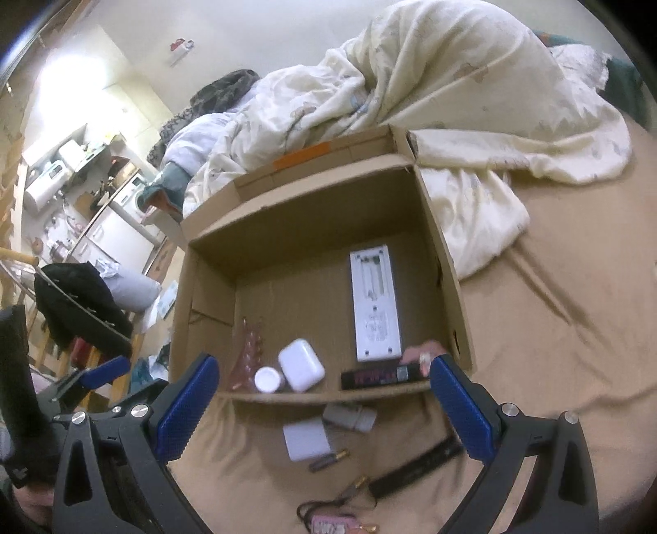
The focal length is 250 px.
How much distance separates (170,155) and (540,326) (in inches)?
31.81

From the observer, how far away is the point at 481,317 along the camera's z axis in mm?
217

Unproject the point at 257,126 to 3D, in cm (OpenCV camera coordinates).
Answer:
(-12.7, -29.0, 38.3)

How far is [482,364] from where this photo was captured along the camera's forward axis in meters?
0.19

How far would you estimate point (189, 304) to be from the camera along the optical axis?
269 mm

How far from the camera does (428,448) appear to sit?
6.76 inches

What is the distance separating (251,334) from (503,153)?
43.6 cm

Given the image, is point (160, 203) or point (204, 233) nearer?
point (204, 233)

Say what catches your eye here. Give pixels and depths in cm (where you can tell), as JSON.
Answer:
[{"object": "white remote", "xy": [375, 304], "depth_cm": 25.0}, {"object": "black strap", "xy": [415, 464], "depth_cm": 16.4}, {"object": "small white bottle", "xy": [267, 380], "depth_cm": 23.7}, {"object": "white charger", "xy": [306, 440], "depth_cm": 20.6}, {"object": "black stick", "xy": [380, 375], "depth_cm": 22.3}, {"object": "pink keychain", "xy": [333, 524]}]

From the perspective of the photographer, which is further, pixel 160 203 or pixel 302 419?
pixel 160 203

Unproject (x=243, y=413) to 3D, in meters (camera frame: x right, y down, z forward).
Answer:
(-0.102, 0.157, 0.270)

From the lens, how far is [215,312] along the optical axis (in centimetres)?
30.9

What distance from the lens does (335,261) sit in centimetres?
31.1

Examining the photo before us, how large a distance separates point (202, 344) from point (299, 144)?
348 mm

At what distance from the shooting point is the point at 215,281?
0.32m

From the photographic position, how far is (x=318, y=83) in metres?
0.42

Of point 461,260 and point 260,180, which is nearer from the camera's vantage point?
point 461,260
